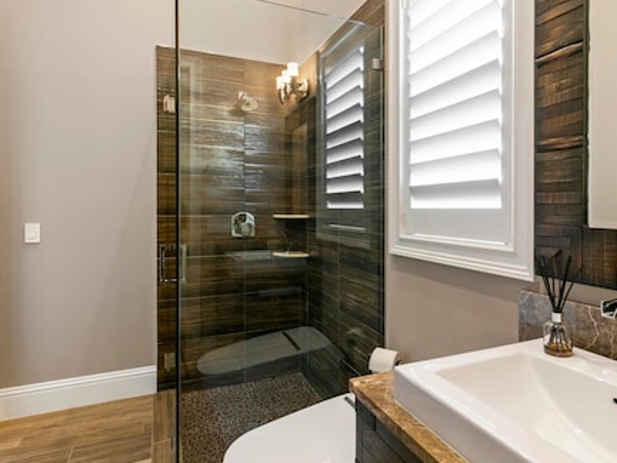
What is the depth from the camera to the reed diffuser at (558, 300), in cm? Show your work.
Edge pixels: (556, 250), (562, 357)
Physical size parallel to the image plane ≈ 28.0 cm
Apparent size = √((562 − 556)² + (357 − 250)²) = 107 px
Focal length ≈ 430 px
Distance from the camera = focal length × physical size ÷ apparent size = 430 × 28.0 ÷ 107 = 112.5 cm
